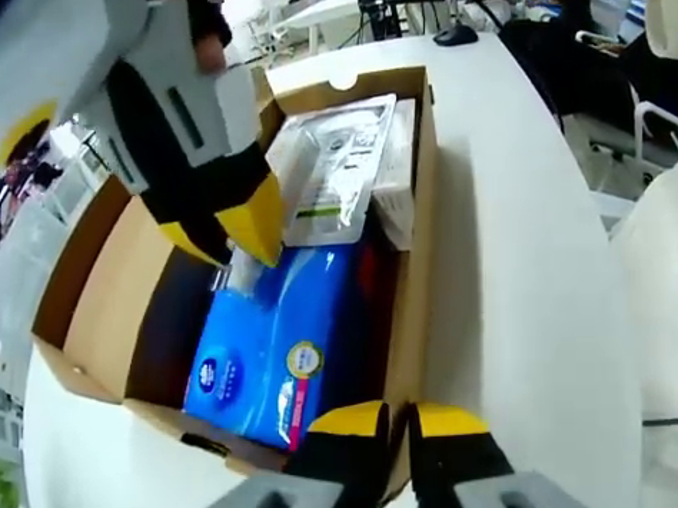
**the spot at pixel [258, 415] or the spot at pixel [190, 113] nearer to camera**
the spot at pixel [190, 113]

**I'm trying to figure out how much farther back the spot at pixel [295, 36] is than the spot at pixel [585, 348]. Any idea? Write numbers in words.**
three thousand three hundred twenty-six millimetres

**does the spot at pixel [471, 57] sit closer to the lens than the spot at pixel [261, 362] does
Write 1 for yes and 0 for no.**
0

